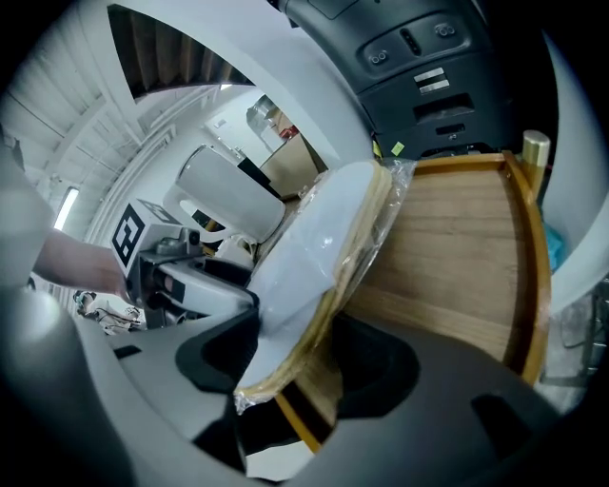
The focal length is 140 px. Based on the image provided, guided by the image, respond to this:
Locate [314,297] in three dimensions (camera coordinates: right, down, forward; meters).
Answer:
(0.010, 0.033, 0.084)

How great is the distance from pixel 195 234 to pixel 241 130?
3.66 m

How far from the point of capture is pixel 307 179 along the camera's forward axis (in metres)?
0.69

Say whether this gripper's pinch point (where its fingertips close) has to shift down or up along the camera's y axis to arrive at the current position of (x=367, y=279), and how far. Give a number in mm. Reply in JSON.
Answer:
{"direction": "up", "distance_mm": 21}

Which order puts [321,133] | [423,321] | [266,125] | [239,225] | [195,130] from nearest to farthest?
[423,321]
[239,225]
[321,133]
[266,125]
[195,130]

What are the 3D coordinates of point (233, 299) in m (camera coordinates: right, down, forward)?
(-0.050, 0.043, 0.103)

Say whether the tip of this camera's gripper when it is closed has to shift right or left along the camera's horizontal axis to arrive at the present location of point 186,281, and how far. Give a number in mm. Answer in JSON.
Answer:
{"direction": "left", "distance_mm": 84}

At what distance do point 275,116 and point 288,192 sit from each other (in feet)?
2.47

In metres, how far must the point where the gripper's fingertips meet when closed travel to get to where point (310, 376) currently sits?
0.06

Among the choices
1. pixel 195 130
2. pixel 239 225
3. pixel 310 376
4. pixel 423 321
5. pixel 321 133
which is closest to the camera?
pixel 423 321

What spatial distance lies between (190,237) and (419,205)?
0.27 m

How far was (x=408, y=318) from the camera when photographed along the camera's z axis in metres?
0.08

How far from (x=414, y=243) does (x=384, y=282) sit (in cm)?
4.3

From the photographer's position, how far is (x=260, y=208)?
1.102 feet

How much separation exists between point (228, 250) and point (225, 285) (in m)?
0.21

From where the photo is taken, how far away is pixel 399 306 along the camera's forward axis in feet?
0.30

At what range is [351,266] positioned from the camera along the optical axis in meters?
0.09

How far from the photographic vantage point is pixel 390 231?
0.13m

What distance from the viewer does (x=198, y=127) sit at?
2.14 meters

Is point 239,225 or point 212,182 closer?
point 212,182

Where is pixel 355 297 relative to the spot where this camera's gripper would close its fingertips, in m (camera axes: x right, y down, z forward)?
(0.059, -0.005, 0.015)

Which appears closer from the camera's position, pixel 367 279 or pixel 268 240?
pixel 367 279

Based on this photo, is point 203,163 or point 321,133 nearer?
point 203,163

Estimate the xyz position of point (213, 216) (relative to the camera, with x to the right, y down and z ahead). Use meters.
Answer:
(-0.201, -0.066, 0.311)

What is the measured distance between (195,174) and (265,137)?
124.0 centimetres

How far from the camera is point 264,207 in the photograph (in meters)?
0.34

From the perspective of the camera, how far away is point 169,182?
2.11 meters
